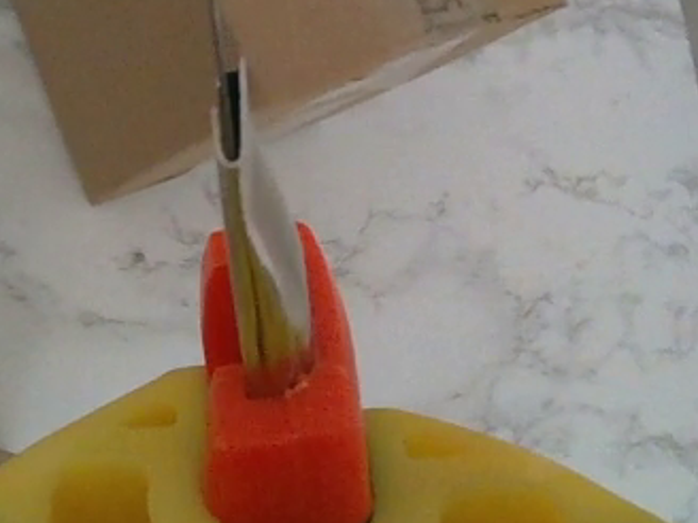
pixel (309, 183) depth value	418 millimeters
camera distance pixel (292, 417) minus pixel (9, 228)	-263 millimeters
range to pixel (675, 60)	616 millimeters
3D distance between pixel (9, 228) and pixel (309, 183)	149 millimeters
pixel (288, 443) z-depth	67 millimeters
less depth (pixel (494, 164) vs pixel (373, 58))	pixel (373, 58)
